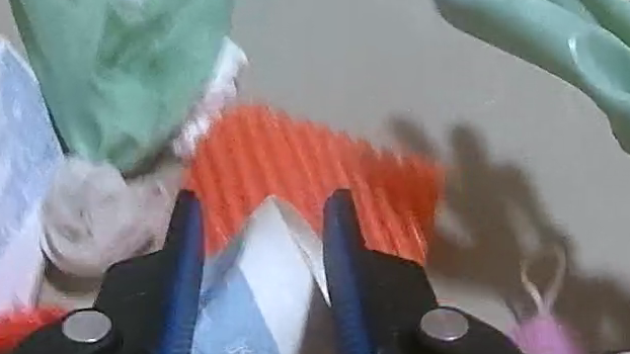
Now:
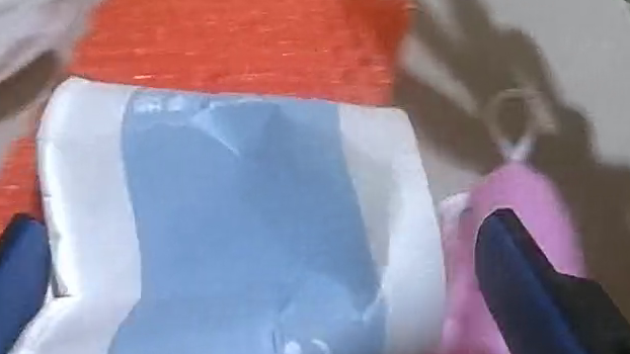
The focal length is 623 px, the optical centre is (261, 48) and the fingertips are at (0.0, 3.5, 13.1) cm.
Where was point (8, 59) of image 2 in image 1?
[113, 245]
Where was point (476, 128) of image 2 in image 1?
[512, 280]
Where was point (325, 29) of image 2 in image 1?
[375, 205]
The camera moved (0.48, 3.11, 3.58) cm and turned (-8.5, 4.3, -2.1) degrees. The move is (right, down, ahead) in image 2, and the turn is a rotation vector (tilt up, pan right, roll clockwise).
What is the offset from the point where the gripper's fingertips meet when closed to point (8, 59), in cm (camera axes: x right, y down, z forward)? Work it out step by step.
Match in image 1: (113, 245)
Lens distortion: too large to triangulate
Estimated depth ≈ 16.4 cm
Right of the camera ≈ -7.1 cm
Down from the camera ≈ 0.3 cm
From the fingertips = (right, down, depth) - fingertips = (-7.1, 0.3, 16.4) - (0.0, 3.5, 13.1) = (-7.1, -3.2, 3.3) cm
Between the fingers? no
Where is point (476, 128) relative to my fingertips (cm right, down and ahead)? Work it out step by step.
Match in image 1: (512, 280)
Lens distortion: too large to triangulate
Estimated depth ≈ 19.0 cm
Right of the camera ≈ 6.9 cm
Down from the camera ≈ 2.6 cm
From the fingertips = (right, down, depth) - fingertips = (6.9, 2.6, 19.0) - (0.0, 3.5, 13.1) = (6.9, -0.9, 5.9) cm
Between the fingers? no
